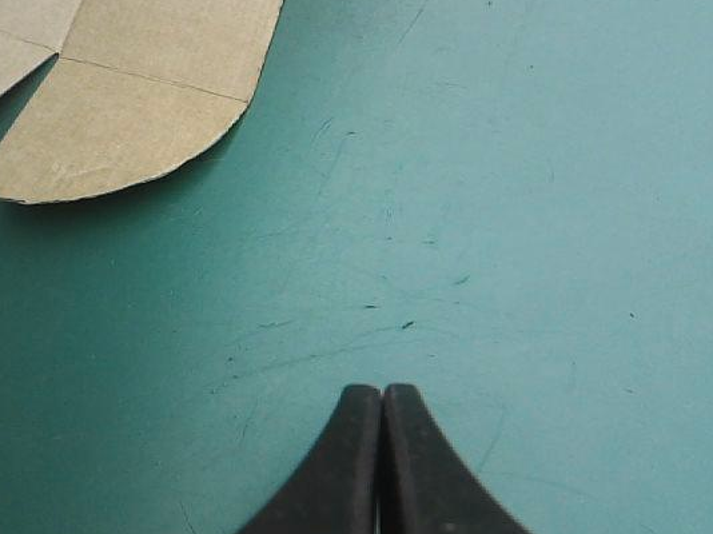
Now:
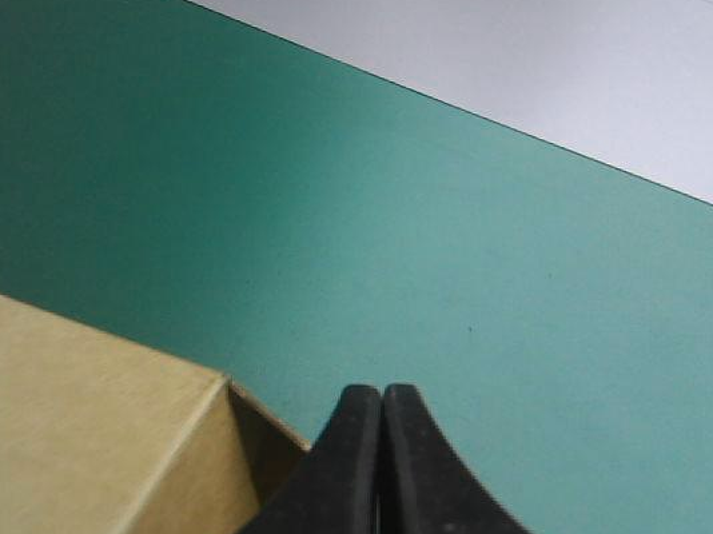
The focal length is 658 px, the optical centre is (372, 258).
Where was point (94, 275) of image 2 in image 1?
out of view
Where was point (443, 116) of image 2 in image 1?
out of view
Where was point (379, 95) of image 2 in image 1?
out of view
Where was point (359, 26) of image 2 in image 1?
out of view
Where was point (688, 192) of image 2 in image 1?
out of view
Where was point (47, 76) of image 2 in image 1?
out of view
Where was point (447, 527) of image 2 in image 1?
on the gripper
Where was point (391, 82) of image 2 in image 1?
out of view
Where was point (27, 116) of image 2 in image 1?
out of view
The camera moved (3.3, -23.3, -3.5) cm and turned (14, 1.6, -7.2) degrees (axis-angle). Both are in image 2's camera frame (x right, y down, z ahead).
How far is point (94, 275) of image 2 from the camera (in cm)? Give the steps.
Match in image 1: out of view, so can't triangulate
Estimated depth ≈ 48.4 cm
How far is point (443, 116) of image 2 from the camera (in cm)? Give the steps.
Match in image 1: out of view, so can't triangulate
Estimated depth ≈ 60.4 cm
